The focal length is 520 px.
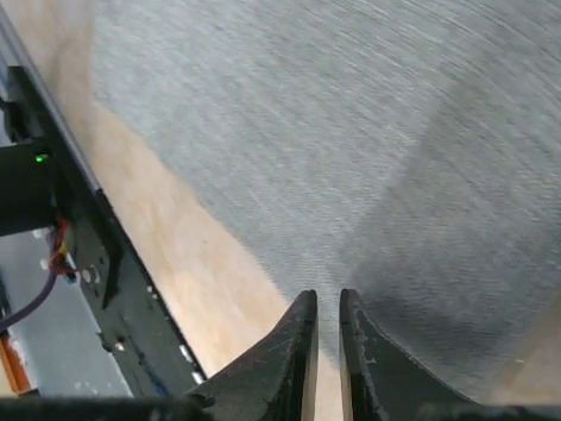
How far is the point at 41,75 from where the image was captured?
15.70 inches

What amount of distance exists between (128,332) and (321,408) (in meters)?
0.200

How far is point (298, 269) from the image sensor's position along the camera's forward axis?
189mm

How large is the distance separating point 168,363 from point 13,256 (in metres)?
0.406

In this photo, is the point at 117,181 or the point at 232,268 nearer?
the point at 232,268

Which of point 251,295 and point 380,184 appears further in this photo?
point 251,295

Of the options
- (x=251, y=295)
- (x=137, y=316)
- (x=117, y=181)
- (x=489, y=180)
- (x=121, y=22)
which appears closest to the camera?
(x=489, y=180)

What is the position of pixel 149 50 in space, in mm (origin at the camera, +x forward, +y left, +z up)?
(251, 60, 74)

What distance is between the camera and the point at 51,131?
0.393 m

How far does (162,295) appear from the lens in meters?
0.314

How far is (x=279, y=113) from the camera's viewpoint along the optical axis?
0.179m

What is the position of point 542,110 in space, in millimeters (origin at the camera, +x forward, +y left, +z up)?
(105, -56, 22)

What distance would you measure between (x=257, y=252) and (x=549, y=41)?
0.137 meters

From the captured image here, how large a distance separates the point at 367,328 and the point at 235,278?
0.436 ft

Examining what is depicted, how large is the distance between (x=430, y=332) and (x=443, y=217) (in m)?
0.035

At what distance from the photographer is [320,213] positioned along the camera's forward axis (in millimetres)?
172

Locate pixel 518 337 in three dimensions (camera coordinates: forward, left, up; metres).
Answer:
(0.120, -0.059, -0.031)

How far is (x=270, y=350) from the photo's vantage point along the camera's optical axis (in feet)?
0.321

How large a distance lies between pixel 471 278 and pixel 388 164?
39 mm

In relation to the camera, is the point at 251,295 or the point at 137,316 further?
the point at 137,316

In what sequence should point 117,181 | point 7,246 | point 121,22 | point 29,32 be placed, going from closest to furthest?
1. point 121,22
2. point 117,181
3. point 29,32
4. point 7,246

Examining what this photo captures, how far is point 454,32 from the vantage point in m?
0.118

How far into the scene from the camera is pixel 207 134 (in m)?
0.223
